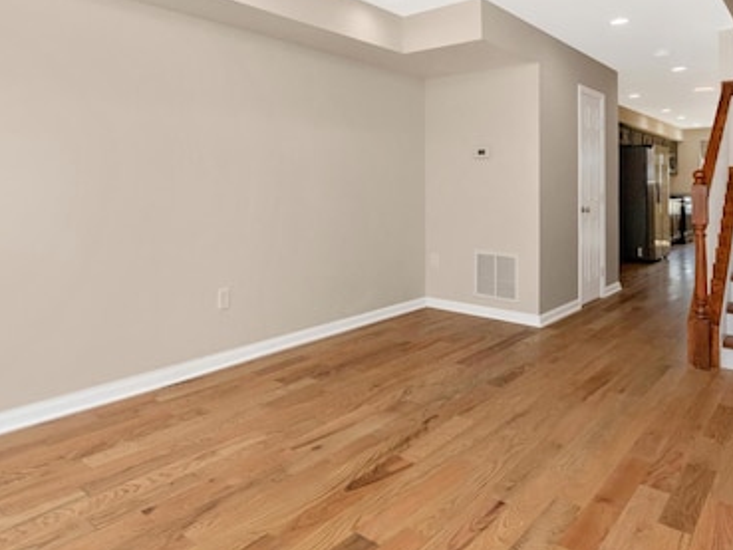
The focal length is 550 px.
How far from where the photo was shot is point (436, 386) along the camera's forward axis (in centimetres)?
346

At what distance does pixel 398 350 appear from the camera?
413 centimetres

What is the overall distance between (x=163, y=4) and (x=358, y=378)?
8.34ft

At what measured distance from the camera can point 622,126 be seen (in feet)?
29.3

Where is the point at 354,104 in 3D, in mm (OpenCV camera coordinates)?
(-106, -1441, 4454)

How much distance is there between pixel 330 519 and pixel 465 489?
576mm

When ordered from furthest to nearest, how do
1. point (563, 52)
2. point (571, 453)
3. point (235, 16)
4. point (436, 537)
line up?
point (563, 52) → point (235, 16) → point (571, 453) → point (436, 537)

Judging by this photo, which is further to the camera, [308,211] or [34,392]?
[308,211]

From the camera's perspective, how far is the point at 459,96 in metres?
5.04

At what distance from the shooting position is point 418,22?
160 inches

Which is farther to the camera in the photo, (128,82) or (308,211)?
(308,211)

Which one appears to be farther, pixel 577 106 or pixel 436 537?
pixel 577 106

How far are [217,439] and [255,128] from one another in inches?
79.8

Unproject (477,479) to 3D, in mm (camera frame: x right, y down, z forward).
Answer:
(440, 815, 2460)

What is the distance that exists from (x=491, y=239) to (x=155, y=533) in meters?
3.76

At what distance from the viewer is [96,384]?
3008 mm

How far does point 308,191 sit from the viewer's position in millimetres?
4132

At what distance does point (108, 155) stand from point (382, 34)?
225 cm

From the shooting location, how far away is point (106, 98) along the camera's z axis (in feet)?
9.24

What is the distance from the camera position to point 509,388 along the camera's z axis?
347 centimetres

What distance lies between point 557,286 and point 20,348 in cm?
423

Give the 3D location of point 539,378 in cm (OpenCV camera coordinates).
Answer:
(105, 60, 365)

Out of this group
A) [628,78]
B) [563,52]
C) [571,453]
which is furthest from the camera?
[628,78]
